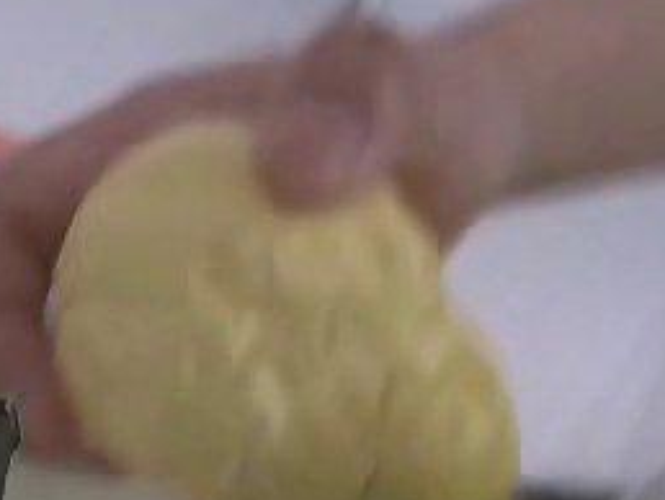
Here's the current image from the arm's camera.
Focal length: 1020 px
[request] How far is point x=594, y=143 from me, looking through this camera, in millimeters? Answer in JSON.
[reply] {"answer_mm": 271}
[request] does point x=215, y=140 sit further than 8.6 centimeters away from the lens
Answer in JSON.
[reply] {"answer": true}
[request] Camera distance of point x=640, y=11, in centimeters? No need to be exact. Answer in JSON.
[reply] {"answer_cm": 27}
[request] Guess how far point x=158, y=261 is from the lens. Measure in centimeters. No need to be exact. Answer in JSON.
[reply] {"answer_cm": 13}
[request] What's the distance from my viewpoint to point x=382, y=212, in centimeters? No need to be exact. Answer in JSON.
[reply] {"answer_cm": 13}
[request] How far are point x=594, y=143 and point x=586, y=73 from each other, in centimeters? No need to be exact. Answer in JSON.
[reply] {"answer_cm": 2}
